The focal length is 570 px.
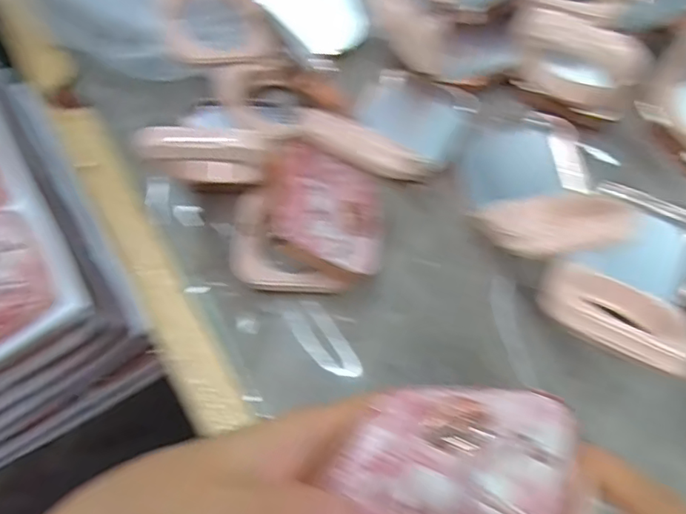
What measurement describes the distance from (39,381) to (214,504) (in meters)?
0.309

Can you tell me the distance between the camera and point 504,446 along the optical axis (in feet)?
0.602

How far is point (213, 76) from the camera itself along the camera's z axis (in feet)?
1.371

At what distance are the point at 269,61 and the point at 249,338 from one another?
20.5 centimetres

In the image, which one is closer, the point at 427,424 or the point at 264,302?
the point at 427,424

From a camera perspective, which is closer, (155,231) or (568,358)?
(568,358)

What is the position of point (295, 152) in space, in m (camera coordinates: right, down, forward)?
(-0.029, -0.063, 0.341)

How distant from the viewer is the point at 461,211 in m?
0.386

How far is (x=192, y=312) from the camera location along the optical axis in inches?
14.18

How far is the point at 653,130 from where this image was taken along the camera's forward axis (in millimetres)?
401

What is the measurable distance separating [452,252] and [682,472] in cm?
17.9

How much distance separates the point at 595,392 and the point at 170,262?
0.911 ft

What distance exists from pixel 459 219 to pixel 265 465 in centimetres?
23.6

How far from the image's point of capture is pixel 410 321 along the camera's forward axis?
363 millimetres

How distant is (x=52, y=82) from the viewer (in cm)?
44.4

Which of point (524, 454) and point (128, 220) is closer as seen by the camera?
point (524, 454)

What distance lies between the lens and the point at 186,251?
38.3 cm

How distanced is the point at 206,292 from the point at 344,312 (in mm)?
92

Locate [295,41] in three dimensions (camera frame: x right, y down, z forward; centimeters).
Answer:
(-3.5, -15.8, 41.7)

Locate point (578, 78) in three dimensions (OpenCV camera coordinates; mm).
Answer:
(152, -116, 367)

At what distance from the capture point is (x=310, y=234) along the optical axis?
326 millimetres

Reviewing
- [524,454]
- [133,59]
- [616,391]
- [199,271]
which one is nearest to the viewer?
[524,454]

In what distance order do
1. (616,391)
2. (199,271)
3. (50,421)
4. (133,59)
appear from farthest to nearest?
(50,421)
(133,59)
(199,271)
(616,391)
